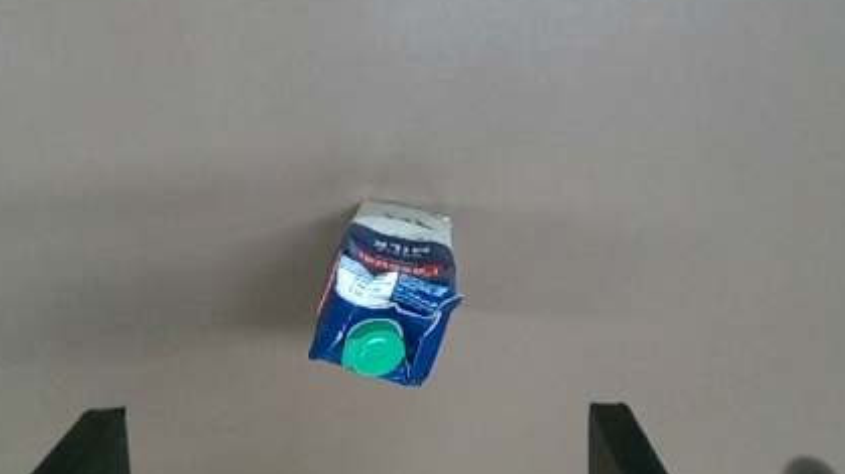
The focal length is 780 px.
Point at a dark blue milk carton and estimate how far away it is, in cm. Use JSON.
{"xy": [390, 301], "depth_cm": 42.4}
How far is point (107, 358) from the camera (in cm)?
63.0
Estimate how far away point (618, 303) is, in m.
0.633
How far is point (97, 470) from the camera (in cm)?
13.5
